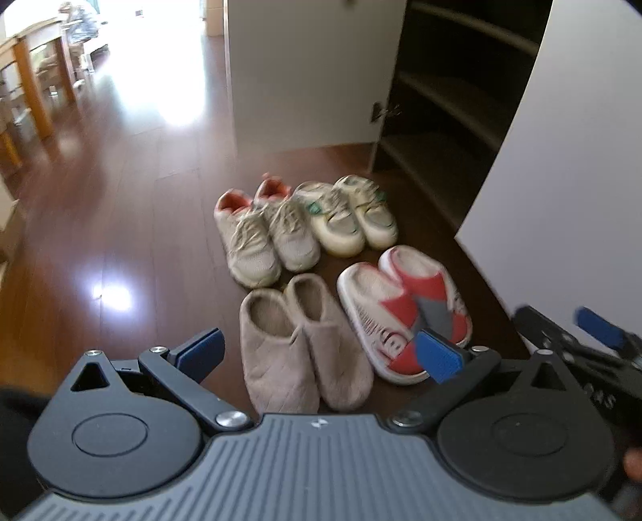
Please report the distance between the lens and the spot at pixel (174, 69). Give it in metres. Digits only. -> 1.572
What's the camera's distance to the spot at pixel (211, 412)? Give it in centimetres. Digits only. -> 6.2
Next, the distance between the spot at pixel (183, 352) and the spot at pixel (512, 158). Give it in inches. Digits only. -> 21.2
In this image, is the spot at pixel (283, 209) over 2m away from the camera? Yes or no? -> no
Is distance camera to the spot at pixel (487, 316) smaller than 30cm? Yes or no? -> no
